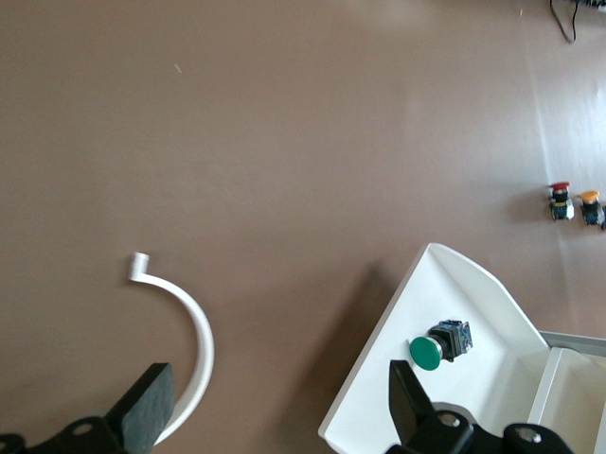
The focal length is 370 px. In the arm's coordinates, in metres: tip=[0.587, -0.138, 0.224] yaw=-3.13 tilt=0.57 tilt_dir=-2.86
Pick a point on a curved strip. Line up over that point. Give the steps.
Curved strip: pixel (192, 394)
Where the gripper would land: (172, 307)
Error right in the image ≈ 0.015 m
Error up in the image ≈ -0.083 m
Image right, in the arm's axes = (cos(yaw), sin(yaw)) = (cos(-3.13), sin(-3.13)) = (-1.000, -0.012)
Image up, in the arm's axes = (-sin(yaw), cos(yaw)) = (0.012, -1.000)
Move = error right · image right + error up · image up = 0.015 · (-1.000, -0.012) + (-0.083) · (0.012, -1.000) = (-0.016, 0.083) m
New position = tip + move = (0.587, -0.138) + (-0.016, 0.083) = (0.571, -0.055) m
Distance to move = √((-0.016)² + 0.083²) = 0.085 m
Lined up already (within 0.02 m)? 0.085 ≥ 0.02, so no
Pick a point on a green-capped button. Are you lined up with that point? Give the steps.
Green-capped button: pixel (426, 350)
Where the gripper would land: (172, 307)
Error right in the image ≈ 0.248 m
Error up in the image ≈ -0.060 m
Image right, in the arm's axes = (cos(yaw), sin(yaw)) = (cos(-3.13), sin(-3.13)) = (-1.000, -0.012)
Image up, in the arm's axes = (-sin(yaw), cos(yaw)) = (0.012, -1.000)
Move = error right · image right + error up · image up = 0.248 · (-1.000, -0.012) + (-0.060) · (0.012, -1.000) = (-0.249, 0.057) m
New position = tip + move = (0.587, -0.138) + (-0.249, 0.057) = (0.338, -0.081) m
Distance to move = √((-0.249)² + 0.057²) = 0.255 m
Lined up (within 0.02 m)? 0.255 ≥ 0.02, so no
